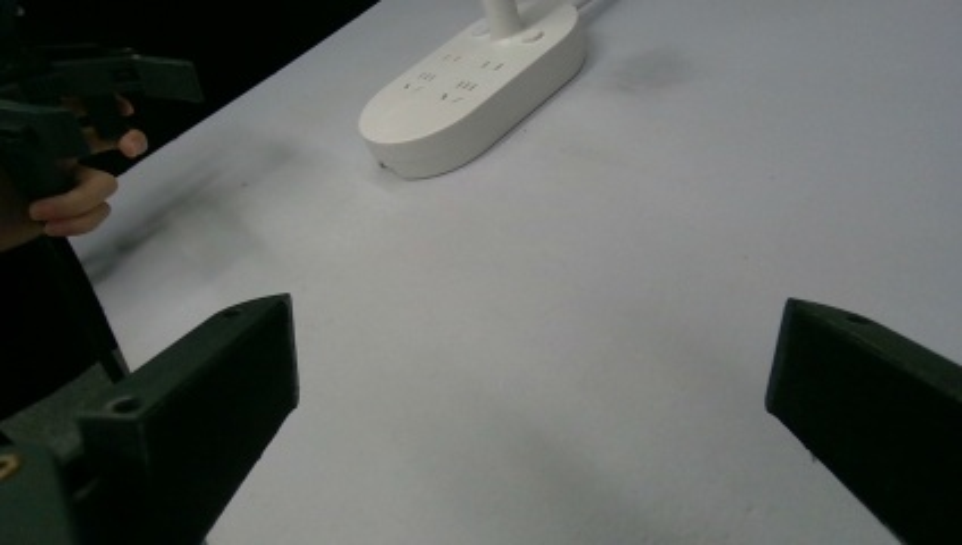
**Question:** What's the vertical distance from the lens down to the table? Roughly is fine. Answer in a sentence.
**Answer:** The lens's height over the table is 173 mm.

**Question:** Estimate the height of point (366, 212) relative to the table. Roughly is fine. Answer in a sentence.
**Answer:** Measured up from the table, point (366, 212) is at 0 mm.

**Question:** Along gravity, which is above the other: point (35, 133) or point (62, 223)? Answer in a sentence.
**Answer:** Of point (35, 133) and point (62, 223), point (35, 133) is higher.

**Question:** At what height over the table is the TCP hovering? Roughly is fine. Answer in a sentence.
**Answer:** The fingertips are 87 mm off the table.

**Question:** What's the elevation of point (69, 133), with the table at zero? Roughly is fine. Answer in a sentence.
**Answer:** Relative to the table, the height of point (69, 133) is 114 mm.

